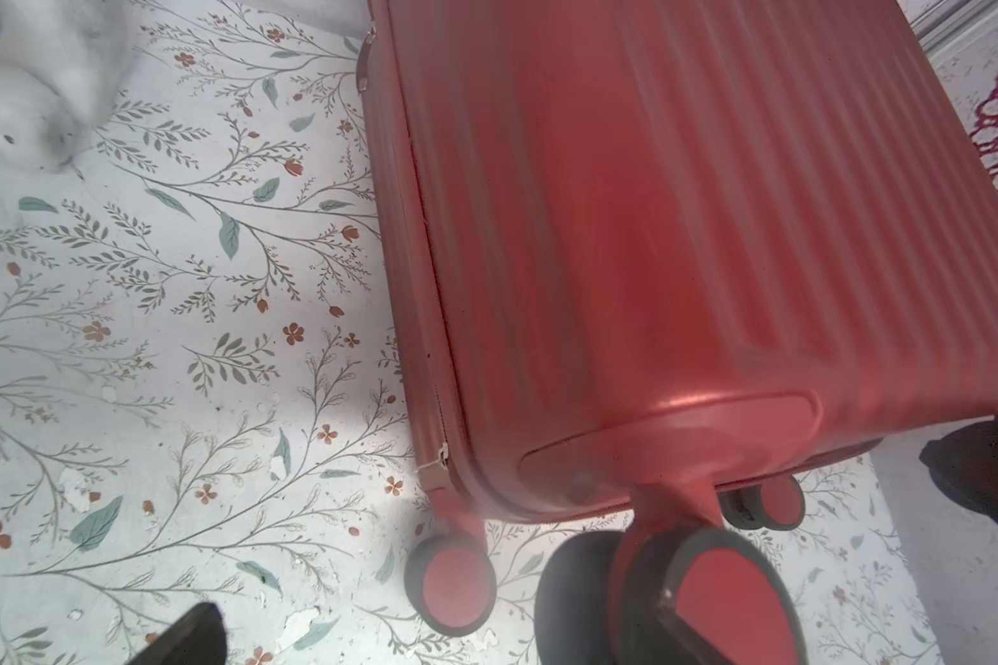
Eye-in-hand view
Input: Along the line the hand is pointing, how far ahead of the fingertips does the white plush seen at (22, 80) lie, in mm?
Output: around 242 millimetres
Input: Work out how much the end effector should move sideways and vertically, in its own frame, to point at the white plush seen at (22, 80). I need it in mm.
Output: left by 249 millimetres, up by 123 millimetres
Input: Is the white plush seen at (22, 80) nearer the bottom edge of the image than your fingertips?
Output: no
